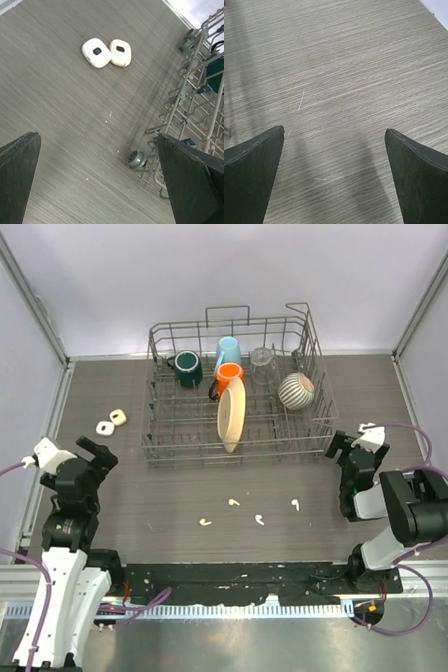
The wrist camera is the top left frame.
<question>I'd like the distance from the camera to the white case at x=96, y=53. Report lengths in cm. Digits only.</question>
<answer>35.7</answer>
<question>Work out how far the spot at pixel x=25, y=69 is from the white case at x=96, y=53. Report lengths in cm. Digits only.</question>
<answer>12.3</answer>
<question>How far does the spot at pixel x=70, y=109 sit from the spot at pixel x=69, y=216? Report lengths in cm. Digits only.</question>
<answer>15.9</answer>
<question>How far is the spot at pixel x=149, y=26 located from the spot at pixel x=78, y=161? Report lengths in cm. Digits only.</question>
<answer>35.7</answer>
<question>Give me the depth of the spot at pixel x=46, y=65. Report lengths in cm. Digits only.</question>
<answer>32.9</answer>
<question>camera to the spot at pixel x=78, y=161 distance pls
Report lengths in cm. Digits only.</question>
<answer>31.2</answer>
